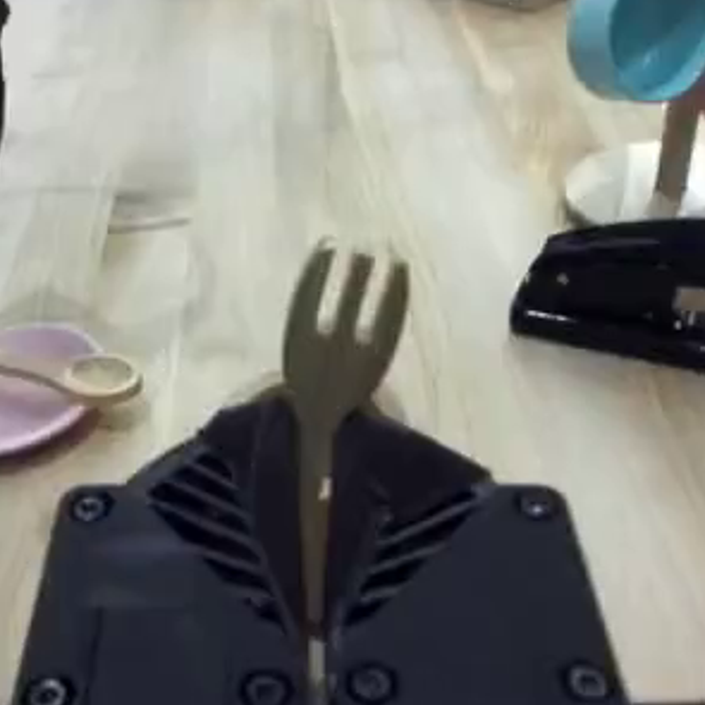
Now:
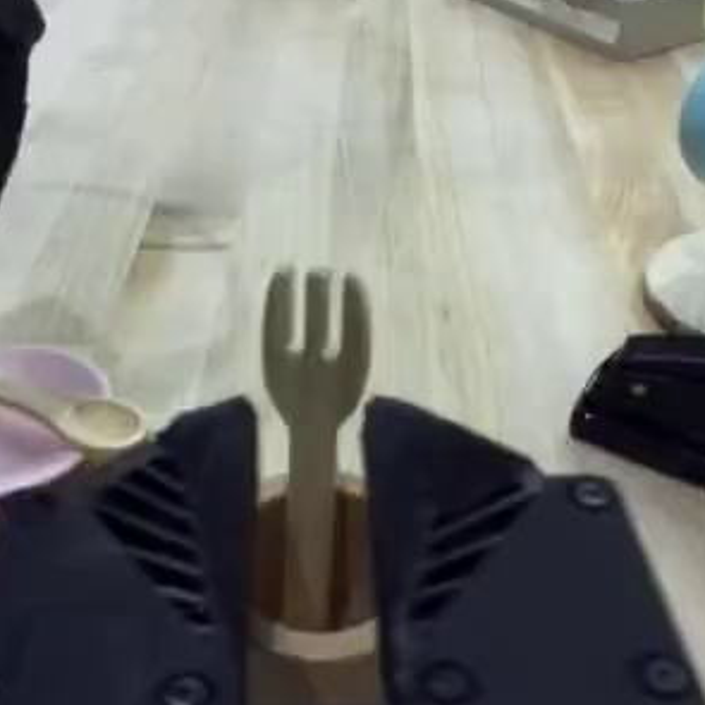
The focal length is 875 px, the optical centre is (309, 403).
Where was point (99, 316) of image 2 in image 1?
[81, 294]
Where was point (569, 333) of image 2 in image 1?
[503, 249]
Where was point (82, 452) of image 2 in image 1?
[85, 403]
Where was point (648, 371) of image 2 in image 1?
[568, 262]
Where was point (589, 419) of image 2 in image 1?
[526, 315]
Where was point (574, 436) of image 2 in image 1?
[516, 333]
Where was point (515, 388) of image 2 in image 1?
[458, 302]
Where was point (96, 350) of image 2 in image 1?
[84, 321]
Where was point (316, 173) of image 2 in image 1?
[259, 147]
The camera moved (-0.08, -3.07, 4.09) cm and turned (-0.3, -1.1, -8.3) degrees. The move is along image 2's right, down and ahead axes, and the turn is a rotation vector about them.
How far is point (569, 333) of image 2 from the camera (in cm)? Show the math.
Same point in image 1: (503, 249)
Lens distortion: small
Corrected for the turn = (503, 249) rotated by (0.3, 1.1, 8.3) degrees = (542, 275)
Parallax in y = 275 - 333 = -58 px
Pixels from centre = 275 - 403 = -128 px
Depth = (focal length * move down - pixels from centre * move ahead) / parallax = (875 * (-3.07) - (-128) * 4.09) / (-58) = (-2686.25 - (-523.52)) / (-58) = -2162.73 / (-58) = 37.3 cm
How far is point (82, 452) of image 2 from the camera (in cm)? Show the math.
Same point in image 1: (85, 403)
Lens distortion: small
Corrected for the turn = (85, 403) rotated by (0.3, 1.1, 8.3) degrees = (105, 367)
Parallax in y = 367 - 452 = -85 px
Pixels from centre = 367 - 403 = -36 px
Depth = (focal length * move down - pixels from centre * move ahead) / parallax = (875 * (-3.07) - (-36) * 4.09) / (-85) = (-2686.25 - (-147.24)) / (-85) = -2539.01 / (-85) = 29.9 cm
